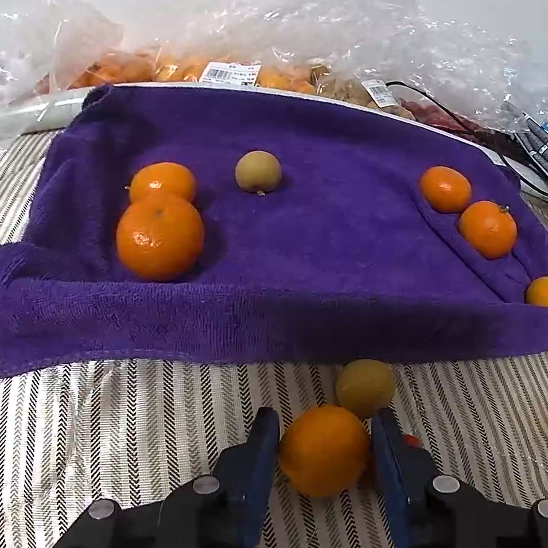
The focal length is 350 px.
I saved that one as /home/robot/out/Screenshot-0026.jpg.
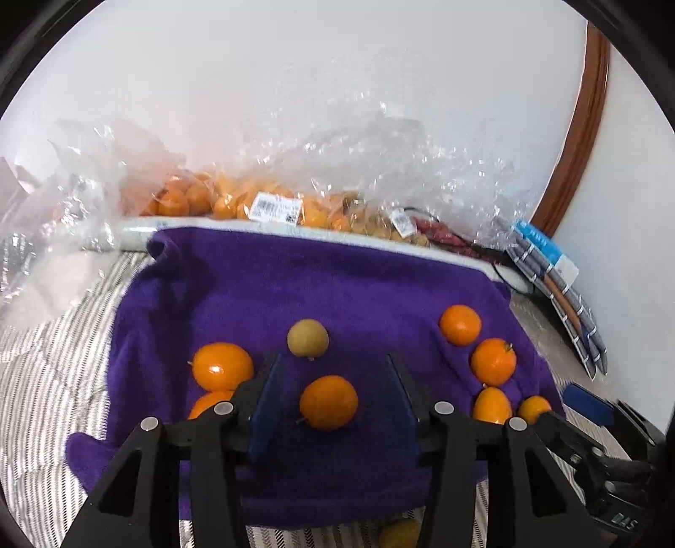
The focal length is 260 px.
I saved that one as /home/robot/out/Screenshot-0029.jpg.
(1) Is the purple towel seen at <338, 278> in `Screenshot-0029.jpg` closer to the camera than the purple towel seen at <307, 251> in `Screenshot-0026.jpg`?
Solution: nope
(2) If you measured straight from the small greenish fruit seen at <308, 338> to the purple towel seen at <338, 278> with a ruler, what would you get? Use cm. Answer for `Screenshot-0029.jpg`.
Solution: about 8.9 cm
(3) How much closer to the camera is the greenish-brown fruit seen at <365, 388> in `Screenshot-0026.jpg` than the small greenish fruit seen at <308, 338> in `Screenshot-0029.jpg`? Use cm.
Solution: 2.9 cm
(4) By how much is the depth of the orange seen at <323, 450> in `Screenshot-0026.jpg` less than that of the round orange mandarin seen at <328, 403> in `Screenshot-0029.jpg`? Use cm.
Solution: 2.0 cm
